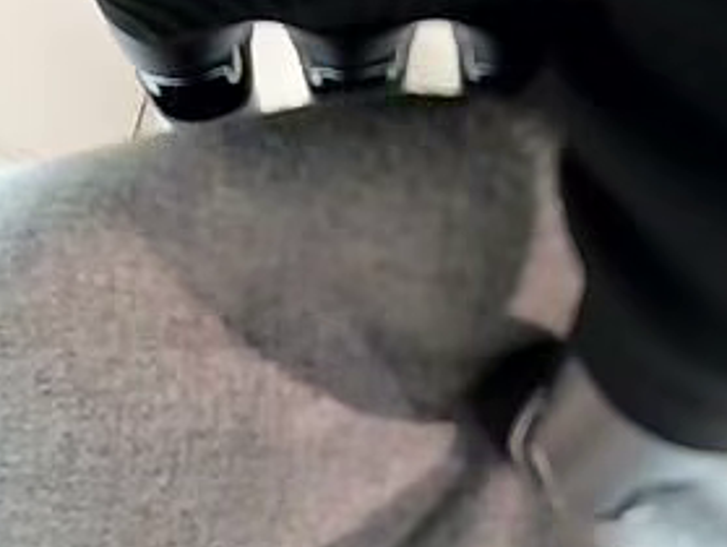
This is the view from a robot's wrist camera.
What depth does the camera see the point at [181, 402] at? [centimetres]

It's roughly 11.7 centimeters from the lens.

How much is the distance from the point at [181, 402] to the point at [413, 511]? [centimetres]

roughly 3.7 centimeters

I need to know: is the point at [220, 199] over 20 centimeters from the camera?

Nope

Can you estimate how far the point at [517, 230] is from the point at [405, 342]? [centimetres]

They're about 2.3 centimeters apart.

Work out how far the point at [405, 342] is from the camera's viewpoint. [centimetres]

Its depth is about 11.8 centimeters.

